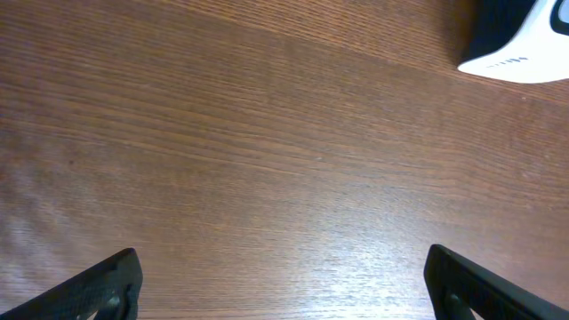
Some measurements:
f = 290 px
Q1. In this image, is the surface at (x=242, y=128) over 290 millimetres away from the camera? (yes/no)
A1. No.

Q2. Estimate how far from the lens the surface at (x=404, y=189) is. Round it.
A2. 27 centimetres.

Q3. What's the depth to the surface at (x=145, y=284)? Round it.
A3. 24 centimetres.

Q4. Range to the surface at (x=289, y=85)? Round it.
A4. 23 centimetres.

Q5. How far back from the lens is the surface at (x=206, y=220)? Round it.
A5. 24 centimetres.

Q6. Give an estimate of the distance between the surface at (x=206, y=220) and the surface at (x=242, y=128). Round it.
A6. 8 centimetres.

